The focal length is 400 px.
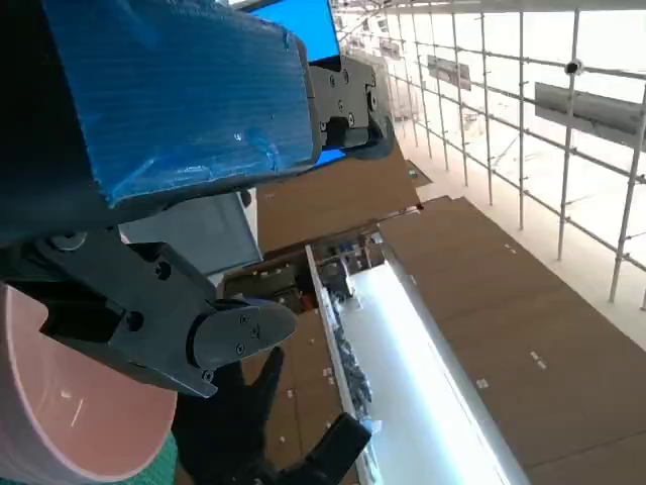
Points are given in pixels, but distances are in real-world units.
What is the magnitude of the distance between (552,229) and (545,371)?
1.555m

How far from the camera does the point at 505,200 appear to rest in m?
3.721

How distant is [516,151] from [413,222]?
1.125 meters

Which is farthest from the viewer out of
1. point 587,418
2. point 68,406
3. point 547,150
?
point 547,150

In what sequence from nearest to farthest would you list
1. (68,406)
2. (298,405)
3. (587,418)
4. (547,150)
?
(68,406) < (587,418) < (298,405) < (547,150)

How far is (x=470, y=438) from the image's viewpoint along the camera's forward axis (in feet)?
7.341

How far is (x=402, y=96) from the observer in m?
5.017

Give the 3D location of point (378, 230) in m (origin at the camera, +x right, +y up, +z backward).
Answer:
(0.488, 0.122, -3.438)

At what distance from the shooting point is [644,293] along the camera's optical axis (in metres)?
2.501

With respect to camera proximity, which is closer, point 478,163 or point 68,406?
point 68,406

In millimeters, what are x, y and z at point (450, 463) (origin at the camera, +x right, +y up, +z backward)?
(711, -1201, -2162)

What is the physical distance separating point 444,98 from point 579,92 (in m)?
1.833

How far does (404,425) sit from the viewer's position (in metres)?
2.384

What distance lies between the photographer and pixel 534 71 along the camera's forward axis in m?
2.948

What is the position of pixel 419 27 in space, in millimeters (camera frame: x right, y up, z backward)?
(1082, 2403, -4351)

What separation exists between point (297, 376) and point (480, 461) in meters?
1.141

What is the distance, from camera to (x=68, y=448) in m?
0.297

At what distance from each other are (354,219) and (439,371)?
1.409 m

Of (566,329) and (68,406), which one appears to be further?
(566,329)

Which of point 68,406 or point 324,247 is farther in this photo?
point 324,247

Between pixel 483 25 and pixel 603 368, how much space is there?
2.823 m

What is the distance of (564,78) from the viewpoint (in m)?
2.684

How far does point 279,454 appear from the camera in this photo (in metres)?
2.118
